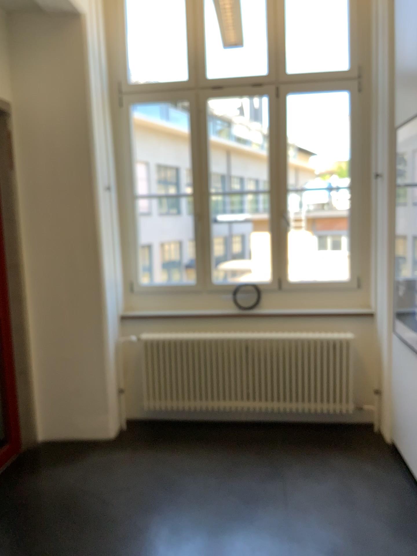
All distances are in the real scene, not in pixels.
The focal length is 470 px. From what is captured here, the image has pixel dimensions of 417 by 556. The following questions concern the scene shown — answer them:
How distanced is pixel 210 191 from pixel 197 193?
106 mm

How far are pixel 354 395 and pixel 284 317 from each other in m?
0.81

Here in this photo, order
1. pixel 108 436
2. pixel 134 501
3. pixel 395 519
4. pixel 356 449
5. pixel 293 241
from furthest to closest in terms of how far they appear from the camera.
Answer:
pixel 293 241 → pixel 108 436 → pixel 356 449 → pixel 134 501 → pixel 395 519

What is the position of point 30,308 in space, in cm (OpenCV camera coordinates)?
(-128, 26, 341)

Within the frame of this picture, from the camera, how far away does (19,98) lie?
128 inches

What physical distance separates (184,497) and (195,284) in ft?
5.52

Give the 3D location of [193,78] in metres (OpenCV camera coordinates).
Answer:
(-0.11, -1.49, 3.62)

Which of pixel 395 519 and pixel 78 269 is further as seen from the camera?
pixel 78 269

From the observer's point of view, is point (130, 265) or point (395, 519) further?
point (130, 265)

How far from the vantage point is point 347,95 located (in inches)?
143

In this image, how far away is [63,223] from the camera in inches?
134

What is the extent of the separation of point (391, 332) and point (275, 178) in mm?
1438

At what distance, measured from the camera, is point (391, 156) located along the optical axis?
2.99 metres

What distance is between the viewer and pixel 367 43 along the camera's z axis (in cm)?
351

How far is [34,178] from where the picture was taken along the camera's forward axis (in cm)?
334

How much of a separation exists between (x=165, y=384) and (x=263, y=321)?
915mm

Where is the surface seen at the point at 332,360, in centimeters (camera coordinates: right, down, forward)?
(95, 68, 361)

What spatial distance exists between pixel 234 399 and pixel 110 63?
9.30ft

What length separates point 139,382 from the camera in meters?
3.72

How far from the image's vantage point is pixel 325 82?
3.62 metres

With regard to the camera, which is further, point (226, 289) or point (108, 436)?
point (226, 289)

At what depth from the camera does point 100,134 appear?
351 cm

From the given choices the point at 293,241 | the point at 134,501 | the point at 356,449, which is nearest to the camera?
the point at 134,501
